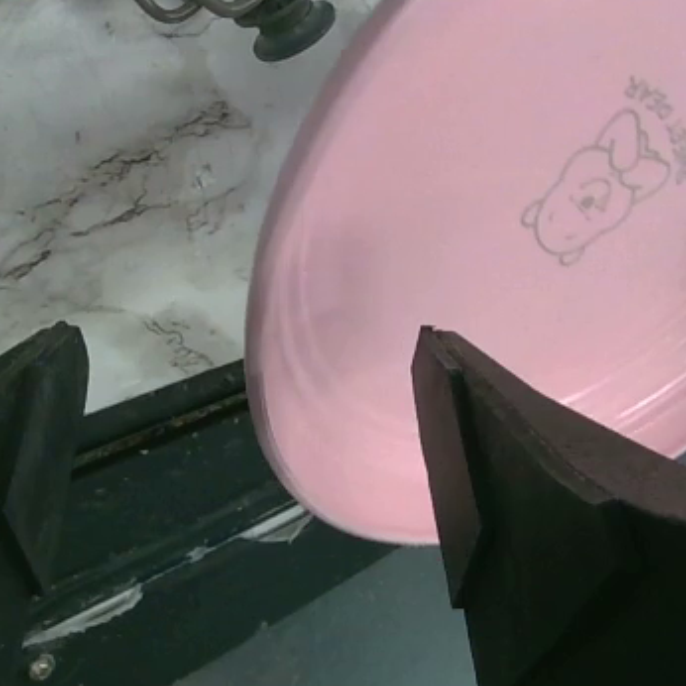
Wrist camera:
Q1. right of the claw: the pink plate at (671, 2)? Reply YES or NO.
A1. YES.

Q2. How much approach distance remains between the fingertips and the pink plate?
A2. 6.4 cm.

